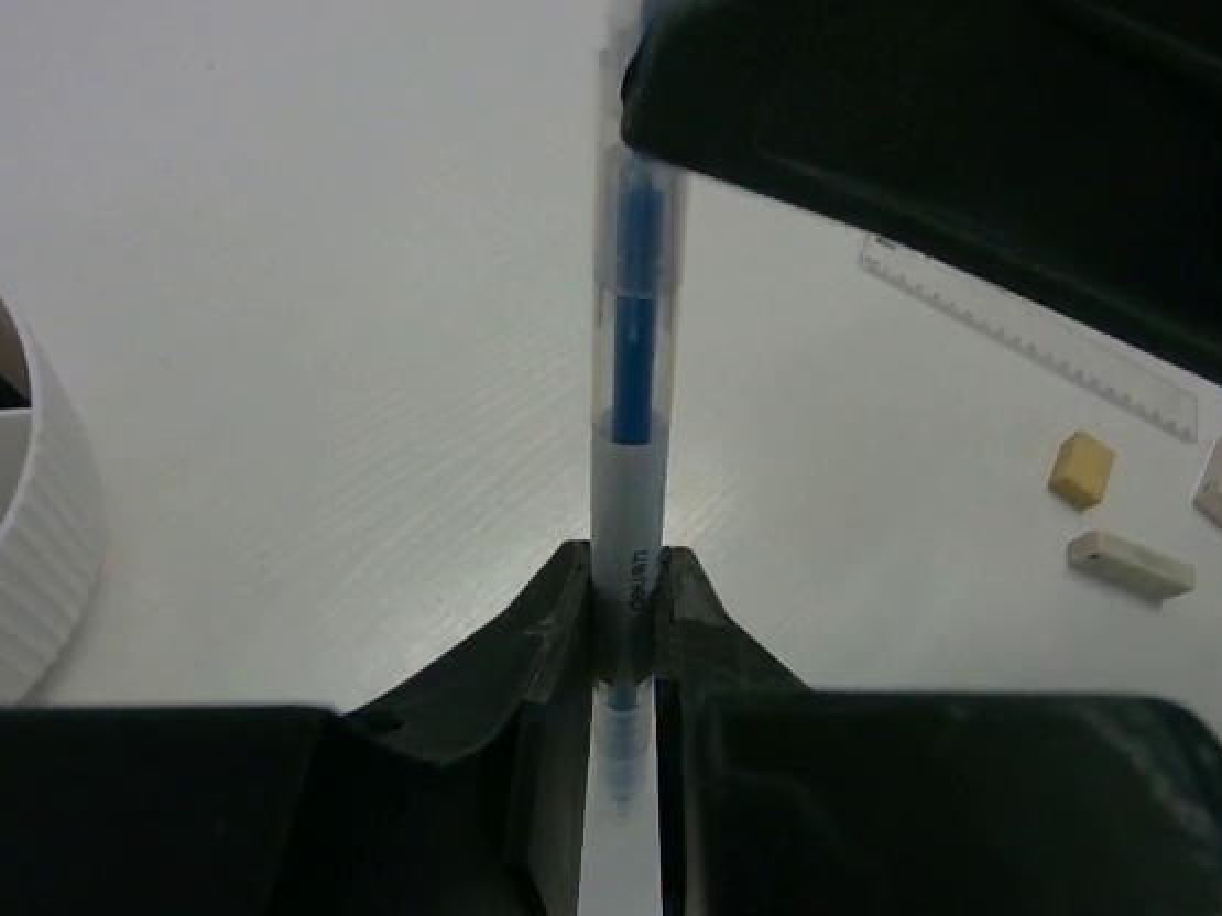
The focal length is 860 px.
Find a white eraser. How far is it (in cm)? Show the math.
Position in the image: (1104, 555)
Edge pixels: (1072, 542), (1188, 589)
Size in pixels = sqrt((1188 - 1072)^2 + (589 - 542)^2) = 125 px
Real size ≈ 5.6 cm
Depth = focal length * real size / size in pixels = 860 * 5.6 / 125 = 38.5 cm
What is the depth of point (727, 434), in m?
0.36
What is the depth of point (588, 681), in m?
0.13
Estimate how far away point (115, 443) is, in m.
0.28
